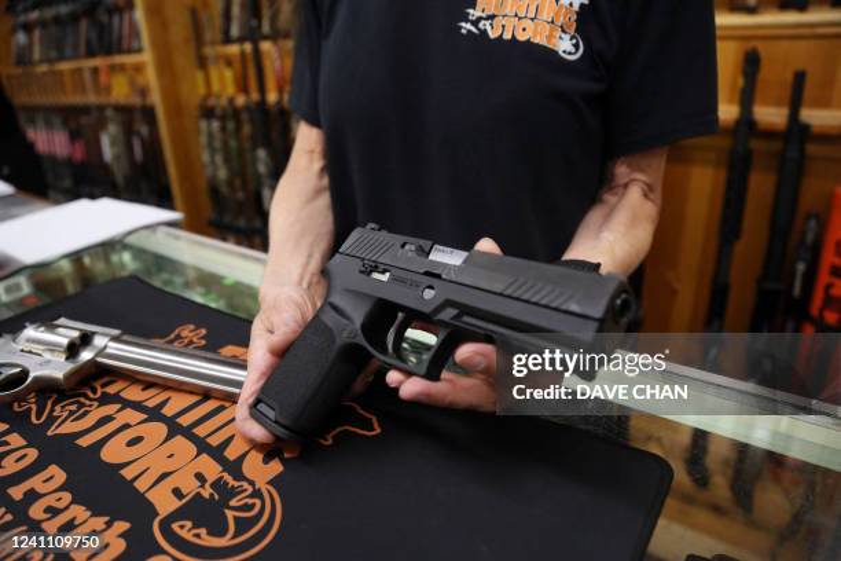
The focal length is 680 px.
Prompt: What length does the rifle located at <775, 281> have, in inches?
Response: About 37.4 in.

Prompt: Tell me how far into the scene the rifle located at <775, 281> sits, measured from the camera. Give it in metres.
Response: About 1.552 m.

